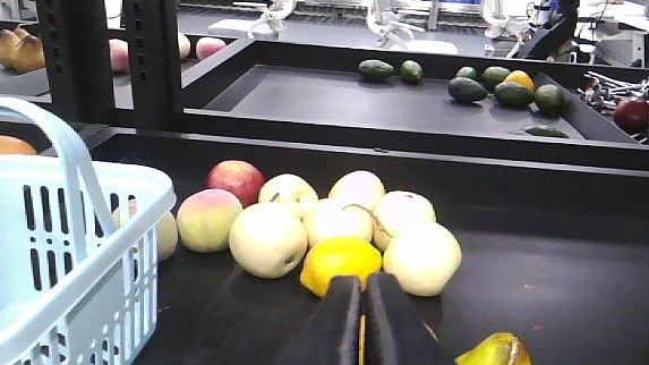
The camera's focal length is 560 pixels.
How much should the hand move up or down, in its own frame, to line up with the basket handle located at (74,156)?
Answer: 4.3 centimetres down
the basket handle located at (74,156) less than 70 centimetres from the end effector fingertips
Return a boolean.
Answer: true
